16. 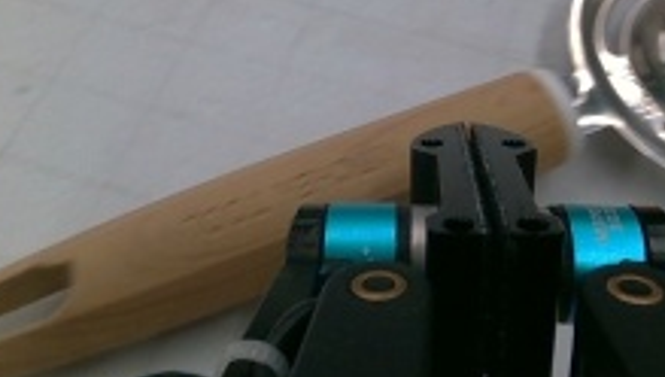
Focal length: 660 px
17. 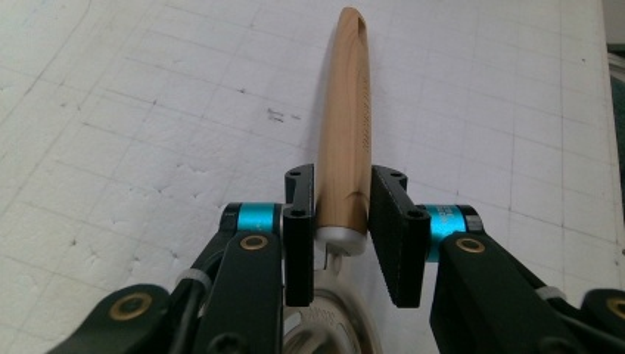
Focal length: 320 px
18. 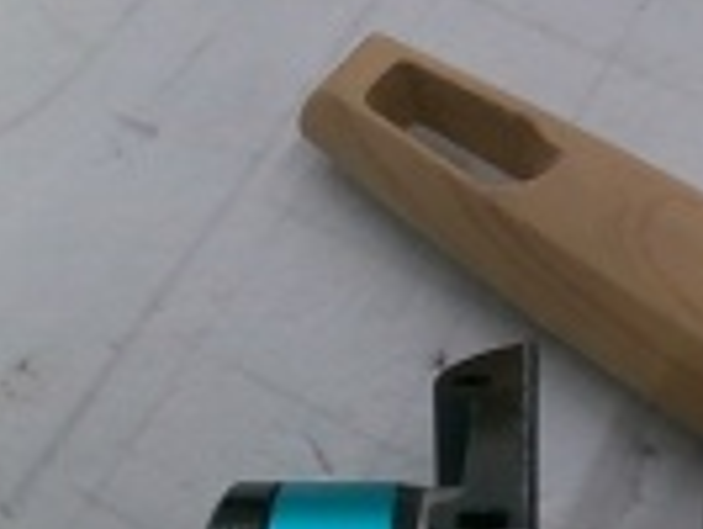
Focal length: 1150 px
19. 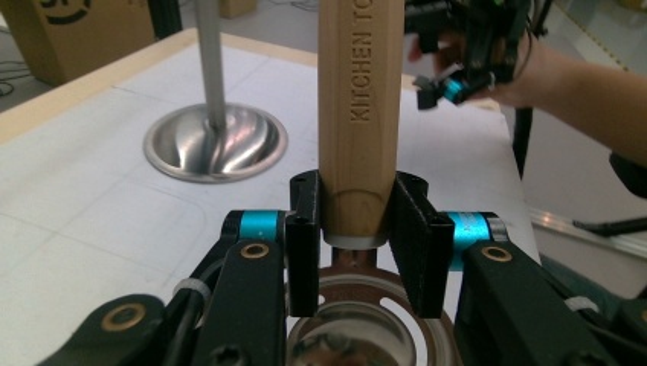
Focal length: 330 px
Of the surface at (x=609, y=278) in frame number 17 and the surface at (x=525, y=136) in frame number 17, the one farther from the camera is the surface at (x=525, y=136) in frame number 17.
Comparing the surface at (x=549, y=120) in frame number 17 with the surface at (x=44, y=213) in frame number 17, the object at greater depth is the surface at (x=549, y=120) in frame number 17.
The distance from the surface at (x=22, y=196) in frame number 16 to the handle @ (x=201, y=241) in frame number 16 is four centimetres.
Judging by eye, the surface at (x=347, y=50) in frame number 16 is fifteen centimetres from the camera.
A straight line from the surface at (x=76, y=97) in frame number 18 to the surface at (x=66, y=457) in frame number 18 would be five centimetres long.
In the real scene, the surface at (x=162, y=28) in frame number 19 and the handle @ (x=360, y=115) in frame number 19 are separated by one hundred forty-three centimetres, point to point.
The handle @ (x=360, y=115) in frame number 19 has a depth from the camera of nine centimetres.
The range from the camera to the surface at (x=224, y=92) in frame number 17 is fifteen centimetres.
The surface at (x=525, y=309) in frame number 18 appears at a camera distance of twelve centimetres.
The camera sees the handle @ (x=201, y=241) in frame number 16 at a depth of eleven centimetres.
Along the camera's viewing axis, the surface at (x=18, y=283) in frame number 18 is thirteen centimetres out.
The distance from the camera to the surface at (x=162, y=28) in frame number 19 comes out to one hundred twenty-four centimetres.
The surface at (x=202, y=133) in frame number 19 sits thirty-five centimetres from the camera.
